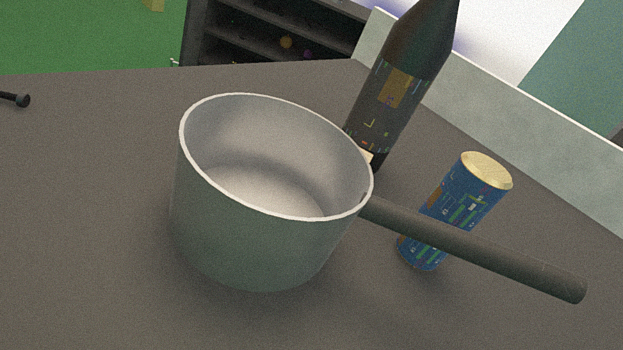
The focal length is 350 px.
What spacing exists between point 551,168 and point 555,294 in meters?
0.526

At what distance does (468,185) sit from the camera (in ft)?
1.041

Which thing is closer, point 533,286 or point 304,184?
point 533,286

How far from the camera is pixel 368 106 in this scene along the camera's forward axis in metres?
0.441

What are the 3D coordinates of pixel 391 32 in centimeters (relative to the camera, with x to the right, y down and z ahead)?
(9.3, -16.7, 40.8)

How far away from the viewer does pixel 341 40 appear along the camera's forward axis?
1678 millimetres

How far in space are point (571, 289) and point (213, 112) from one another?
1.061 ft

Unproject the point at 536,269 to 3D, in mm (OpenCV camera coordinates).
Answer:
(165, 69, 257)

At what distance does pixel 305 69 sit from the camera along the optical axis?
71.3 cm

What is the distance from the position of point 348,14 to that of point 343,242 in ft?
4.404

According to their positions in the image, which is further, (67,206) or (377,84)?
(377,84)

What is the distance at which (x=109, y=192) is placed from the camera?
12.49 inches

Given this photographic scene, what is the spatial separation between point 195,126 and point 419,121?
52.7cm

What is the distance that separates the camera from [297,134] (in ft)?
1.263

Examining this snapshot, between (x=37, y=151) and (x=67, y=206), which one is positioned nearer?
(x=67, y=206)

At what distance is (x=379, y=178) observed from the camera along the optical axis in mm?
501

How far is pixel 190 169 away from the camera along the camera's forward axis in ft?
0.810

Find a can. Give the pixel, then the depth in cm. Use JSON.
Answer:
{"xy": [458, 203], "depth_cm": 32.8}

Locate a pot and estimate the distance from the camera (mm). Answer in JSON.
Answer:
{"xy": [300, 182], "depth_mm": 412}
